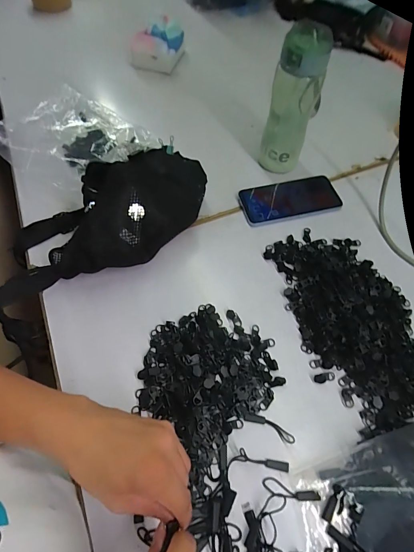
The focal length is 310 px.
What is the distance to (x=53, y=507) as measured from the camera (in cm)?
26.3

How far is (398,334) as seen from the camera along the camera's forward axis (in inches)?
15.91

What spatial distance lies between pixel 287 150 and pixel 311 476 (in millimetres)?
469

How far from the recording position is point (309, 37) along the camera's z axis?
0.40 metres

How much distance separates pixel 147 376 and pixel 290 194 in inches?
14.22

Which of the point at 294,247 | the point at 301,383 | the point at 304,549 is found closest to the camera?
the point at 304,549

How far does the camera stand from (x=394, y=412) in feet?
1.19

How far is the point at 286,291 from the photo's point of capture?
0.43 m

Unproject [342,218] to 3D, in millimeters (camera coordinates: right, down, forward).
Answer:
(217, -92, 502)

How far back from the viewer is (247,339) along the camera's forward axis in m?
0.40

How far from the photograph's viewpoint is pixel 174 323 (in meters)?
0.41

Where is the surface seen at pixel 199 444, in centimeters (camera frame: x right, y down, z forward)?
(-0.8, 18.1, 33.7)

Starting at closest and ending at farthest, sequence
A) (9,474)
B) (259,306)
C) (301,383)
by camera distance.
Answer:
(9,474), (301,383), (259,306)

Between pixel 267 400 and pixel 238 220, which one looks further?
pixel 238 220

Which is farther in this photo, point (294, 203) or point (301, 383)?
point (294, 203)

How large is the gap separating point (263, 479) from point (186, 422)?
99mm

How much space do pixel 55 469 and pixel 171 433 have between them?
0.15 m

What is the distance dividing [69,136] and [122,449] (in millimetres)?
536

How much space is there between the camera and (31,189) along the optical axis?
0.52 metres

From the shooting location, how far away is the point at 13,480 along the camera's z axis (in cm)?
24.8

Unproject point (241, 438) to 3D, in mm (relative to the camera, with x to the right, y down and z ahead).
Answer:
(38, 179, 347)

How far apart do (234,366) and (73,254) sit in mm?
249

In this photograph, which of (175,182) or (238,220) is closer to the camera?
(175,182)
